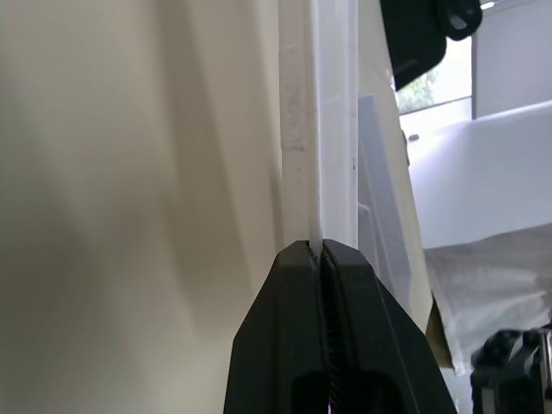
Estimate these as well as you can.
The point at column 190, row 105 sits six inches from the camera.
Between the point at column 550, row 241 and the point at column 188, row 62, the one that lies farther from the camera is the point at column 550, row 241.
In terms of distance to the camera, between the point at column 164, row 233 and the point at column 478, row 384 the larger belongs to the point at column 478, row 384.
